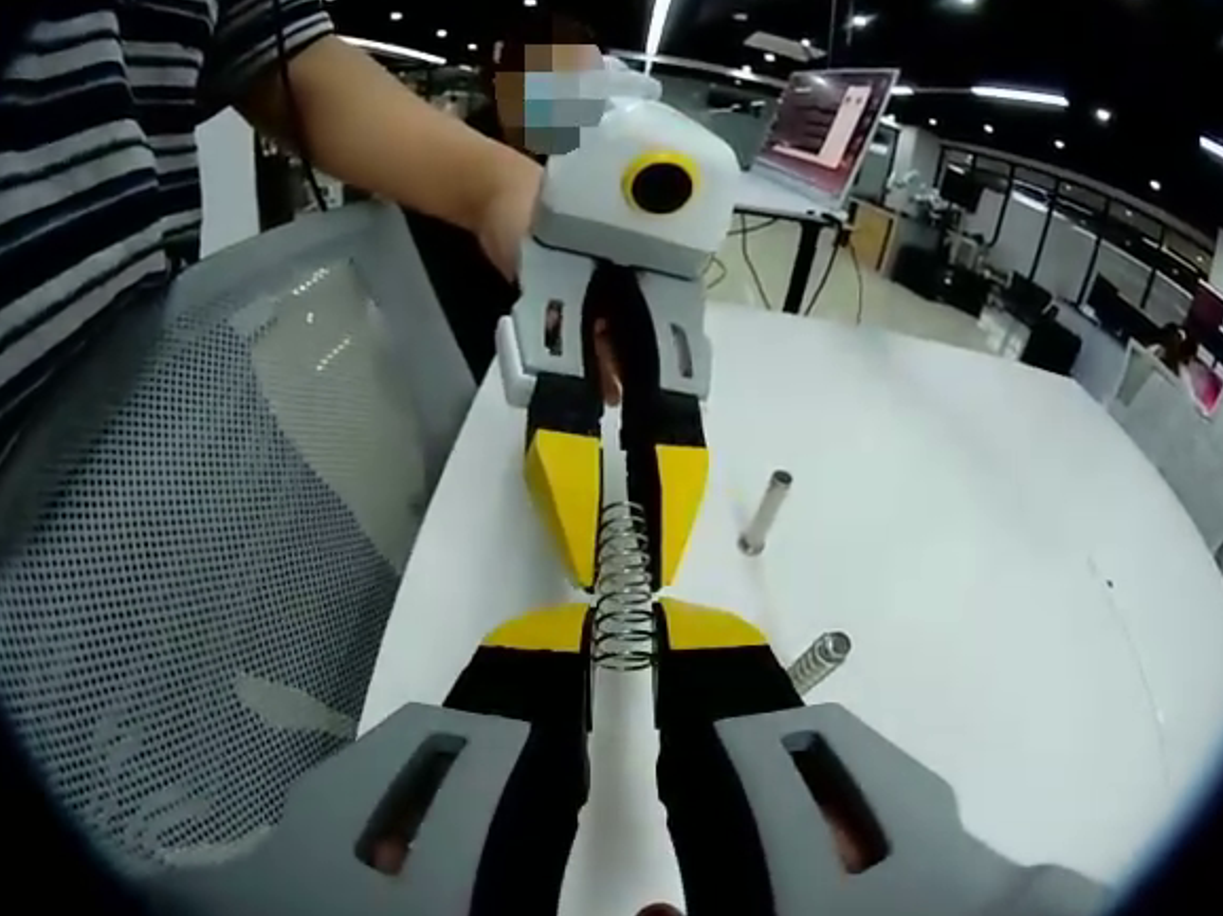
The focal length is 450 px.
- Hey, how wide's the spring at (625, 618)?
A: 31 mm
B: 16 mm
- B
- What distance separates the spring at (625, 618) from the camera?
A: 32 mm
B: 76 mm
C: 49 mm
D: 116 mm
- D
